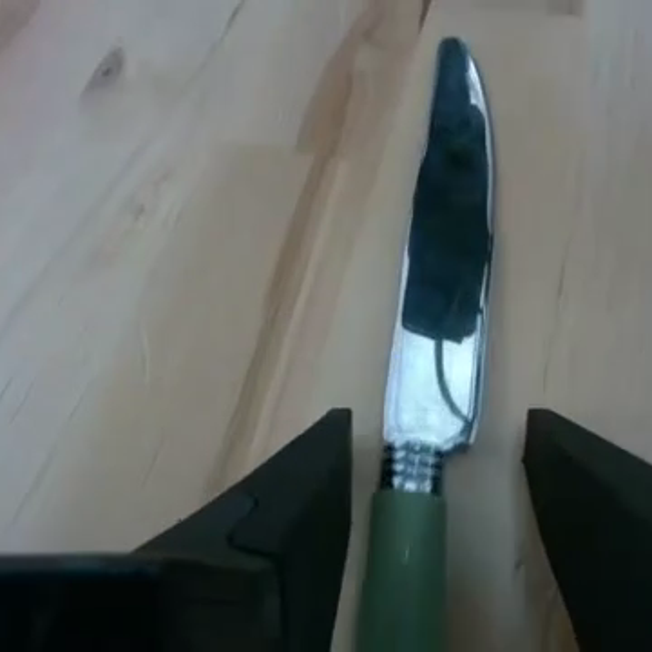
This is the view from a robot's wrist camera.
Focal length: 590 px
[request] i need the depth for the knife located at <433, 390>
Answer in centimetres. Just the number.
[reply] 9
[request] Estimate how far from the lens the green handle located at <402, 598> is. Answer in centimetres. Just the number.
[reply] 8
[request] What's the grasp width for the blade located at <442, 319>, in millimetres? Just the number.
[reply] 15
